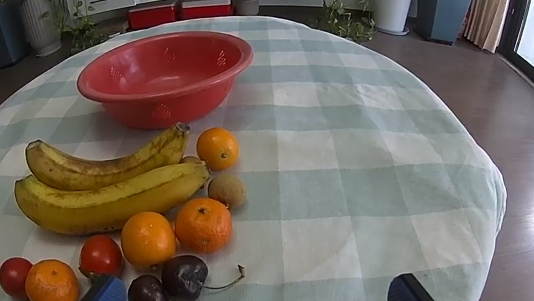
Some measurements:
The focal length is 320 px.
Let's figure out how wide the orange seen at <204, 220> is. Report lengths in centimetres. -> 3.8cm
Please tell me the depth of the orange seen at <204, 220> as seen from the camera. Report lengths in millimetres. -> 204mm
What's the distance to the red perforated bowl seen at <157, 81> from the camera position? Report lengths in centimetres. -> 39.0cm
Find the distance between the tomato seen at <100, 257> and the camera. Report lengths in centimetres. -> 18.7cm
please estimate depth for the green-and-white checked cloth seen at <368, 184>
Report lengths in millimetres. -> 259mm
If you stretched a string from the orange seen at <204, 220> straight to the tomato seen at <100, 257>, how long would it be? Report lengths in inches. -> 2.9in
